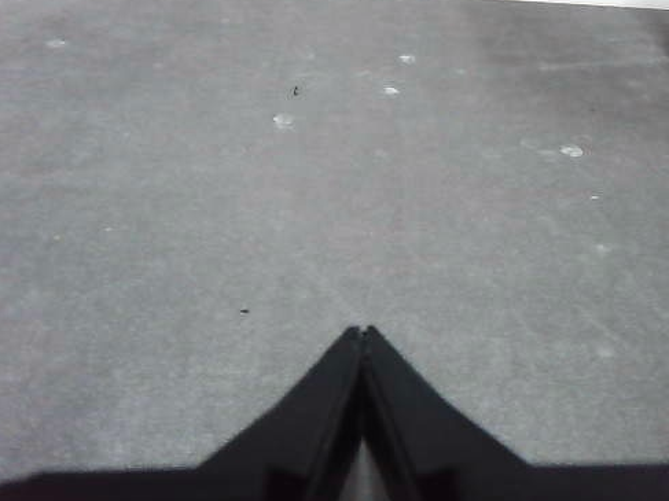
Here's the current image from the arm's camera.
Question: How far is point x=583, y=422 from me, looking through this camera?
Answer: Close to 254 millimetres.

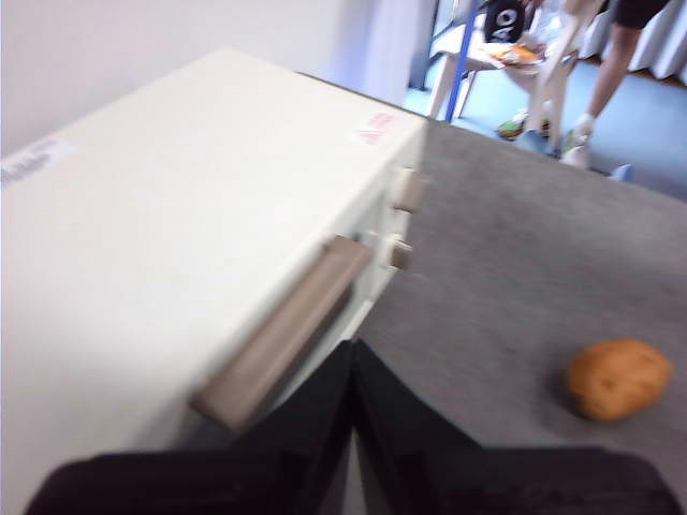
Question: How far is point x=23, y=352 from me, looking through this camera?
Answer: Close to 219 millimetres.

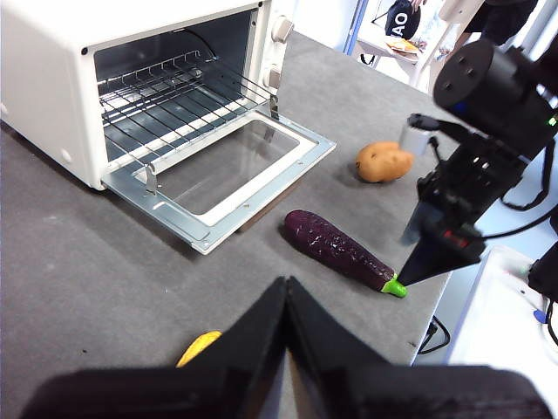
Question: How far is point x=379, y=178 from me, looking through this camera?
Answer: Close to 604 millimetres.

